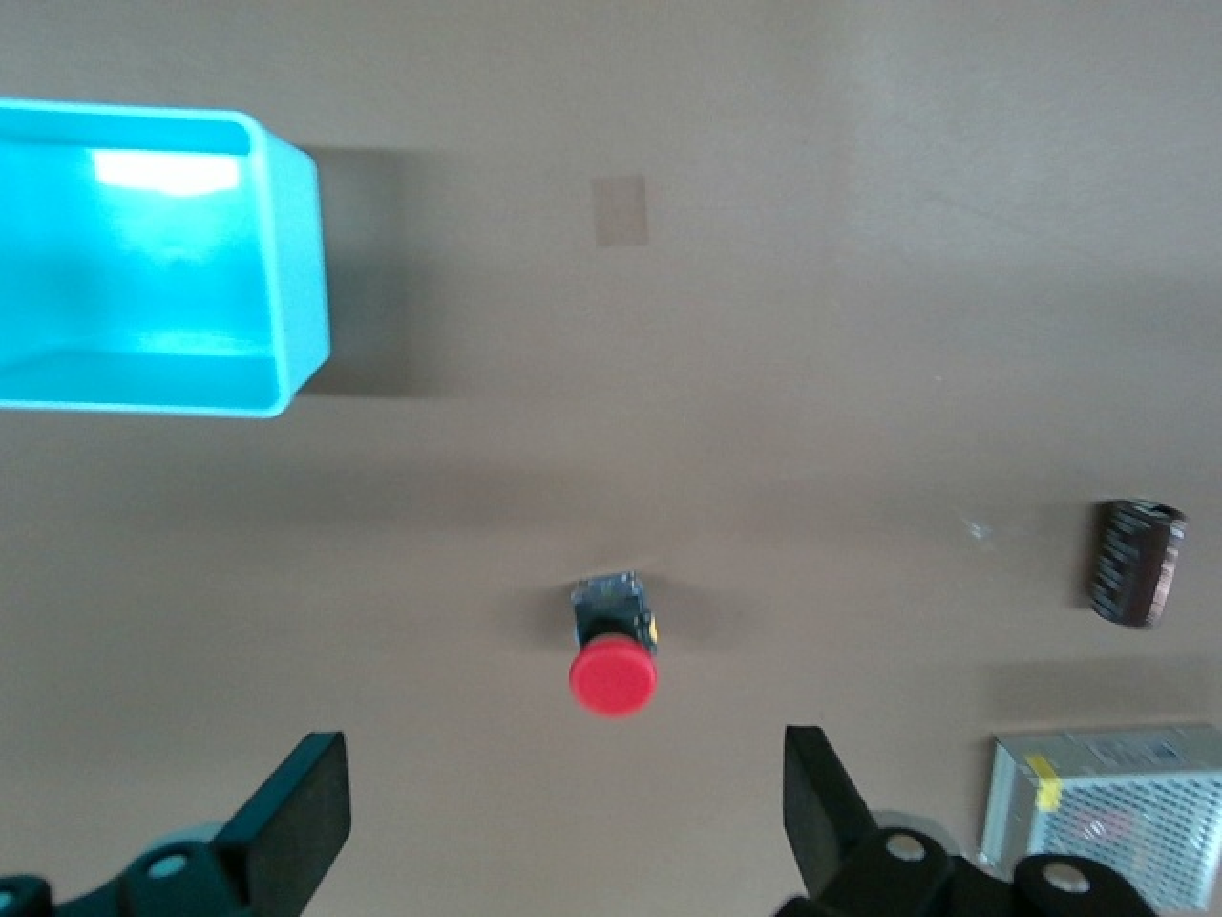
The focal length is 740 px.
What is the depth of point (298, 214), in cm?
29.8
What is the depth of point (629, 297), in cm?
34.4
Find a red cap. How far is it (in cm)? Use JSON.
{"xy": [613, 677], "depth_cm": 32.2}
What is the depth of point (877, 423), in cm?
36.7
